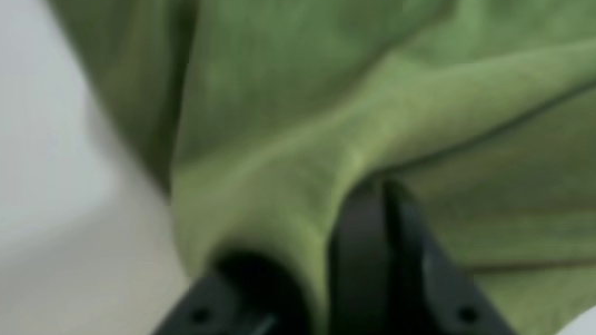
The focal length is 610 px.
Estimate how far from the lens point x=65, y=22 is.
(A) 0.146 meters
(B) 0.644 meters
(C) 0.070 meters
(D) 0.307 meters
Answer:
(D) 0.307 meters
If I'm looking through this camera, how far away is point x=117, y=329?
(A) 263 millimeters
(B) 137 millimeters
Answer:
(A) 263 millimeters
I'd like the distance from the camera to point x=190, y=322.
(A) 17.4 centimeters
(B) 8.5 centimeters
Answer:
(B) 8.5 centimeters
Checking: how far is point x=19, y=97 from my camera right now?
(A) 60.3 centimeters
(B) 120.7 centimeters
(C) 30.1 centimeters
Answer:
(C) 30.1 centimeters
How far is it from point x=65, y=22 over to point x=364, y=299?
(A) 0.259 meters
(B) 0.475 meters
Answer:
(A) 0.259 meters
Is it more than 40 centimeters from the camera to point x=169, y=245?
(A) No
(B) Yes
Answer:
(A) No
